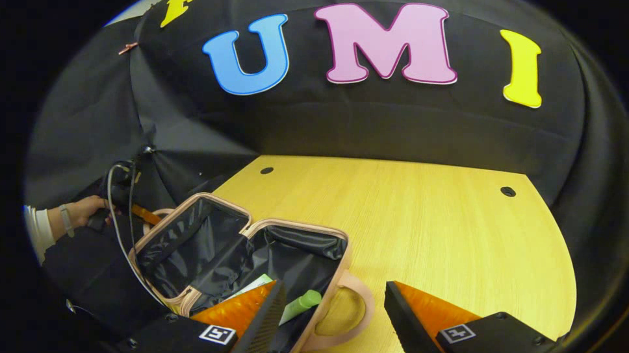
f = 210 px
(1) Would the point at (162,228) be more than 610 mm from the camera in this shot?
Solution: no
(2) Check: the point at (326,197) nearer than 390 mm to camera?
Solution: no
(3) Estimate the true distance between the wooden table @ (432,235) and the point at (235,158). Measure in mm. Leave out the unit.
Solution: 851
